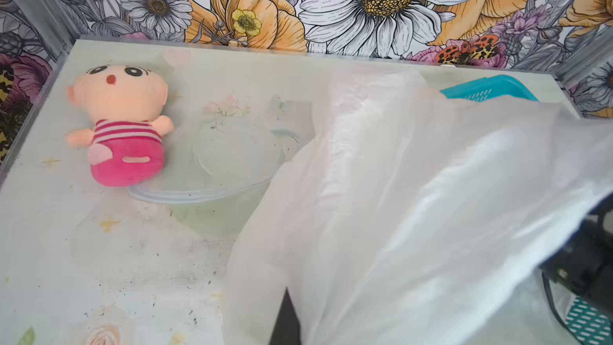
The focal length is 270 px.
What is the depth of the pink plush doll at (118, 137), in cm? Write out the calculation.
Real size ≈ 16.5 cm
Opposite edges: (117, 186), (122, 65)
Apparent size = √((122 − 117)² + (186 − 65)²) = 121 px
Distance = focal length × real size / apparent size = 270 × 16.5 / 121 = 36.8 cm
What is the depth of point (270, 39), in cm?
58.9
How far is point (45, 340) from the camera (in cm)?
30.2
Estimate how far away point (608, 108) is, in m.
0.66
